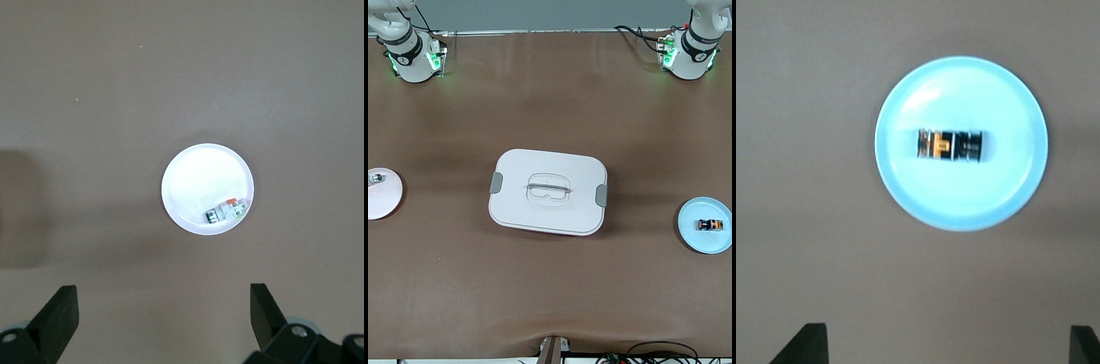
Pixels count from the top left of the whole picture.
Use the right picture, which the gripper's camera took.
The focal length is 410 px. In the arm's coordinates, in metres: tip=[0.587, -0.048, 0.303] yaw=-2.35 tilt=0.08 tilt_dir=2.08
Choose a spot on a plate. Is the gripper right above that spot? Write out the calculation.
Plate: at (962, 200)
Where the gripper would land: (971, 202)
Offset right in the picture ~ -0.011 m
Offset up in the picture ~ 0.002 m
Picture right, in the arm's axes = (cos(yaw), sin(yaw)) = (cos(-2.35), sin(-2.35)) = (-0.703, -0.711)
Picture up, in the arm's axes = (-sin(yaw), cos(yaw)) = (0.711, -0.703)
Move = offset right * picture right + offset up * picture up = -0.011 * (-0.703, -0.711) + 0.002 * (0.711, -0.703) = (0.009, 0.006) m
Target = tip + move = (0.587, -0.048) + (0.009, 0.006) = (0.596, -0.042) m
Distance to move = sqrt(0.009**2 + 0.006**2) = 0.011 m
Lined up (within 0.02 m)? 0.011 < 0.02, so yes
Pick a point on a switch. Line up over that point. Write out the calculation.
Switch: at (952, 144)
Where the gripper would land: (971, 202)
Offset right in the picture ~ -0.018 m
Offset up in the picture ~ 0.068 m
Picture right, in the arm's axes = (cos(yaw), sin(yaw)) = (cos(-2.35), sin(-2.35)) = (-0.703, -0.711)
Picture up, in the arm's axes = (-sin(yaw), cos(yaw)) = (0.711, -0.703)
Move = offset right * picture right + offset up * picture up = -0.018 * (-0.703, -0.711) + 0.068 * (0.711, -0.703) = (0.061, -0.035) m
Target = tip + move = (0.587, -0.048) + (0.061, -0.035) = (0.648, -0.083) m
Distance to move = sqrt(0.061**2 + (-0.035)**2) = 0.070 m
Lined up to begin with (within 0.02 m)? 0.070 >= 0.02, so no
